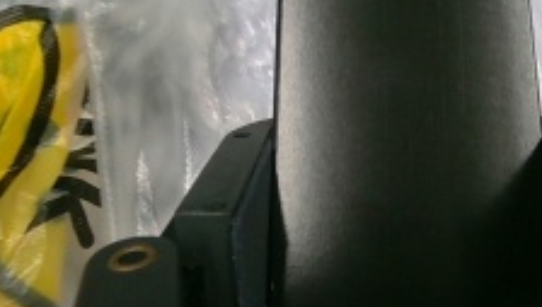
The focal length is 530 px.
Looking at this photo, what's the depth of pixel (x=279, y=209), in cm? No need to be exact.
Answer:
It's roughly 9 cm from the lens.
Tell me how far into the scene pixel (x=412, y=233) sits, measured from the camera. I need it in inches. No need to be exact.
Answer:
Approximately 3 in.
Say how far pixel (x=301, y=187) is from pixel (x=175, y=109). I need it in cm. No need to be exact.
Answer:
Looks like 14 cm.
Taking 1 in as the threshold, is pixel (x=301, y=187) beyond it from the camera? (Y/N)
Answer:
Y
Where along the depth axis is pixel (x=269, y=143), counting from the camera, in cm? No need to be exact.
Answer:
That's 9 cm.
